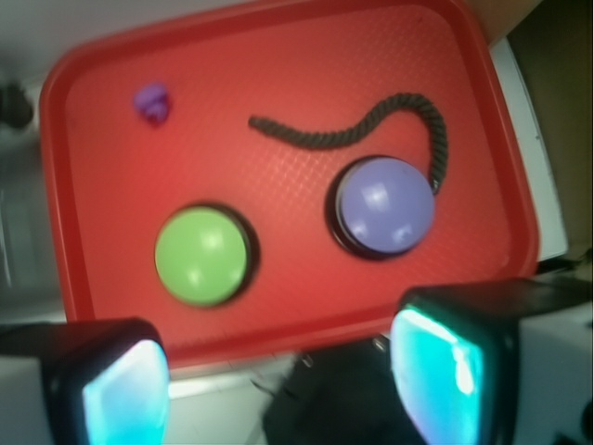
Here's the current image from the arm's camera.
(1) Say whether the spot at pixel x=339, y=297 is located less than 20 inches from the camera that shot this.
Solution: yes
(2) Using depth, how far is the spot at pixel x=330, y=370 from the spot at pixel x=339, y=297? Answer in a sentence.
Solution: The spot at pixel x=330, y=370 and the spot at pixel x=339, y=297 sit about 2.3 inches from each other.
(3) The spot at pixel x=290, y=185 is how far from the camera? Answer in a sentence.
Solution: Relative to the camera, the spot at pixel x=290, y=185 sits at a depth of 10.5 inches.
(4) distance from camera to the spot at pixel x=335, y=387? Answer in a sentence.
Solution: The estimated depth of the spot at pixel x=335, y=387 from the camera is 9.0 inches.
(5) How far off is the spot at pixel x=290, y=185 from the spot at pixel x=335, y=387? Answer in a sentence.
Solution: The direct distance between the spot at pixel x=335, y=387 and the spot at pixel x=290, y=185 works out to 6.5 inches.
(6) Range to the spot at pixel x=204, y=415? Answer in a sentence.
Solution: From where the picture was taken, the spot at pixel x=204, y=415 is about 10.3 inches away.
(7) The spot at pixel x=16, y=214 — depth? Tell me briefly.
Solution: The spot at pixel x=16, y=214 sits 10.9 inches from the camera.
